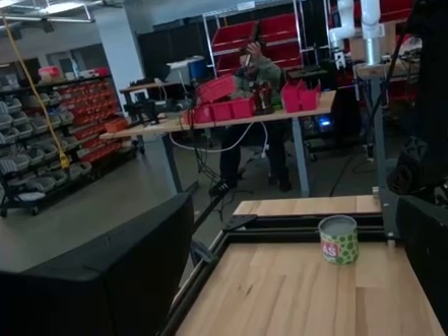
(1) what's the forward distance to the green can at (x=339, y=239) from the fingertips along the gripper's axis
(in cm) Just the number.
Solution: 35.7
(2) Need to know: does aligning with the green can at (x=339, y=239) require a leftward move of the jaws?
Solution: no
